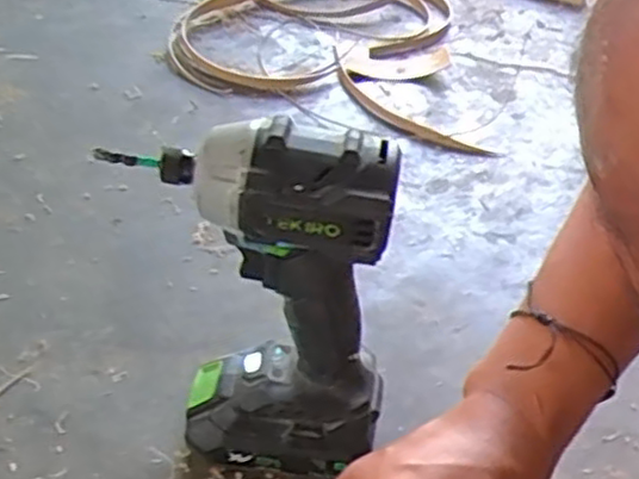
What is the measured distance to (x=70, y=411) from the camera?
1.785 feet

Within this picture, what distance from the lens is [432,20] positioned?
104.2 cm

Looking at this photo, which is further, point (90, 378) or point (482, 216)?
point (482, 216)

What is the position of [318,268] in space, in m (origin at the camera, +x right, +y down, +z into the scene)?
(0.000, 0.016, 0.422)

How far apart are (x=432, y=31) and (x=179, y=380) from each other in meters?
0.639

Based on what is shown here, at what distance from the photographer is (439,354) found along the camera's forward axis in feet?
1.980

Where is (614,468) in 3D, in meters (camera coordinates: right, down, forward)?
(0.200, 0.155, 0.522)

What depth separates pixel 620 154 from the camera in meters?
0.200

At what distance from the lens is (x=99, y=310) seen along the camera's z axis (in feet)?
2.030

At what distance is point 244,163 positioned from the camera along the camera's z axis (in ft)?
1.235

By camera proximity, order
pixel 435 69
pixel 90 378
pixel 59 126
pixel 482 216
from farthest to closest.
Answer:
1. pixel 435 69
2. pixel 59 126
3. pixel 482 216
4. pixel 90 378

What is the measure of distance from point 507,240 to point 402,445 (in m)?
0.417

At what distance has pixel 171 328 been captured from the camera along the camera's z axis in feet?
1.997

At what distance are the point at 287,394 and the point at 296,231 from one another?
13.7cm

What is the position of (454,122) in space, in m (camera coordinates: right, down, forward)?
(0.147, -0.127, 0.863)

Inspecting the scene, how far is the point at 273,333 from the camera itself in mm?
612

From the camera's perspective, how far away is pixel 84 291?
636 mm

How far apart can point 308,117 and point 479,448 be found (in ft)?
1.904

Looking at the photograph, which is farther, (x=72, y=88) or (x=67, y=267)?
(x=72, y=88)

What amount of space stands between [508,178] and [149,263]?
36.2 centimetres

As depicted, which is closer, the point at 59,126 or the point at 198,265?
the point at 198,265

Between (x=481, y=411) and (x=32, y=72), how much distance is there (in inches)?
28.85

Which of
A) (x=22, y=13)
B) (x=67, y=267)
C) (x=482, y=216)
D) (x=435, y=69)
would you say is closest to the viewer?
(x=67, y=267)
